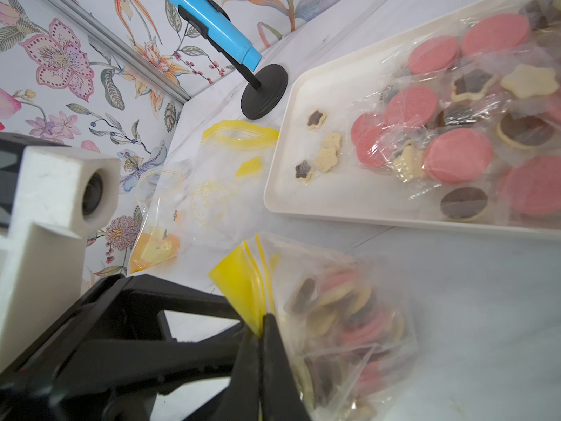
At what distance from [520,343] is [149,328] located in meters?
0.243

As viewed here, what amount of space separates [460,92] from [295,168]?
19.0 centimetres

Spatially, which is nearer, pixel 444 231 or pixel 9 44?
pixel 444 231

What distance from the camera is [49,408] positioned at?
6.8 centimetres

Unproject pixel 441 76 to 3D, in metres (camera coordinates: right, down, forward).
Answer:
(0.151, -0.119, 0.235)

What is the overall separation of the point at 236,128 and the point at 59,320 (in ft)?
1.143

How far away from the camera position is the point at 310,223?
31.0 centimetres

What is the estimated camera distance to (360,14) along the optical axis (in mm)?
382

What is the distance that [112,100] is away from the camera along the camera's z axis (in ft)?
1.987

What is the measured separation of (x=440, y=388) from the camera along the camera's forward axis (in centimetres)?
19.8

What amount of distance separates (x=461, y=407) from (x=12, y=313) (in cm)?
26.8

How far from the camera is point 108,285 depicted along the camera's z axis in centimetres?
12.6

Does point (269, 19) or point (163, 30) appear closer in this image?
point (269, 19)

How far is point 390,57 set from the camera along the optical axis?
0.312 m

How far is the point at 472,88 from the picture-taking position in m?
0.216

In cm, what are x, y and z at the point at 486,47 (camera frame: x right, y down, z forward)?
(18.0, -13.4, 22.3)

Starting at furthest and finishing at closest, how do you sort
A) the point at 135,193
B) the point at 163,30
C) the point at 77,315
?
1. the point at 135,193
2. the point at 163,30
3. the point at 77,315
